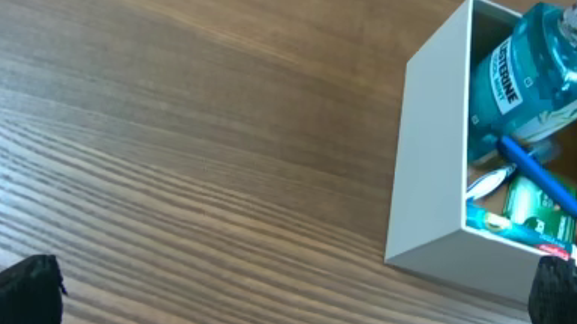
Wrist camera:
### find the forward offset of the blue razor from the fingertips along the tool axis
0.263 meters

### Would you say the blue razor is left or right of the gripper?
Right

